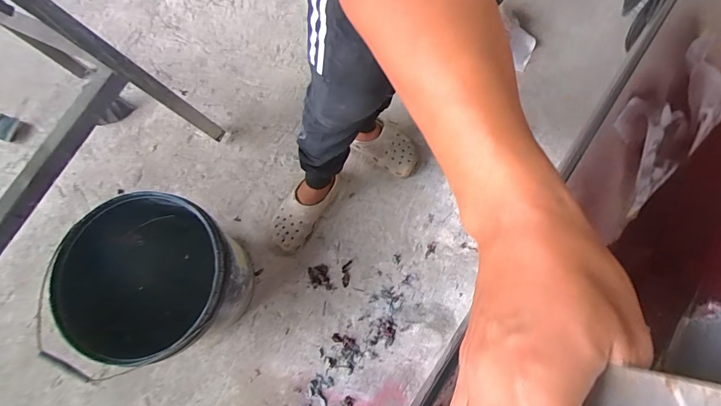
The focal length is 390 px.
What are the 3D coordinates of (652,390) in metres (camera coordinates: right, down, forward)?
(0.106, 0.068, 0.142)

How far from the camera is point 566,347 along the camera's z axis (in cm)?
15.3

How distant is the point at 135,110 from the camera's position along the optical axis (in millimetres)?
1113

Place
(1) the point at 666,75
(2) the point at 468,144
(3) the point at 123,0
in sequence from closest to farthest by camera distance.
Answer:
(2) the point at 468,144 → (1) the point at 666,75 → (3) the point at 123,0

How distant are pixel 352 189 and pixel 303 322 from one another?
14.58 inches

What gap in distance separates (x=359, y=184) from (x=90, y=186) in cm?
72.5

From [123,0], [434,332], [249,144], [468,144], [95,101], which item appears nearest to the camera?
[468,144]

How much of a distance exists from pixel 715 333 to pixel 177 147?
3.821 ft

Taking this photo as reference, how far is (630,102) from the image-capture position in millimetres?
696

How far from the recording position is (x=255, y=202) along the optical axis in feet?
3.464

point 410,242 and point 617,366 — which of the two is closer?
point 617,366

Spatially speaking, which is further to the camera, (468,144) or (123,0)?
(123,0)

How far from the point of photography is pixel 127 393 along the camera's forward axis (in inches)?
35.09

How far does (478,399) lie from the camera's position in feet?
0.564

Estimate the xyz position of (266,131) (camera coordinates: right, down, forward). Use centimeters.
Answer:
(-26.9, -20.5, 111.8)

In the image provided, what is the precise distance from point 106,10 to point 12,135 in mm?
483

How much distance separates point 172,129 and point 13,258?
19.35 inches

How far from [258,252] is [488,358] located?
0.910 m

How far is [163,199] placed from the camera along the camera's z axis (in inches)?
29.24

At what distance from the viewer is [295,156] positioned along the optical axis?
3.600 feet

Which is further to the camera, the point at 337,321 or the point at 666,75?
the point at 337,321

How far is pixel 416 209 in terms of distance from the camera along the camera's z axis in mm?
1048

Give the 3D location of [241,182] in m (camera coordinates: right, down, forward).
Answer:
(-0.326, -0.055, 1.065)
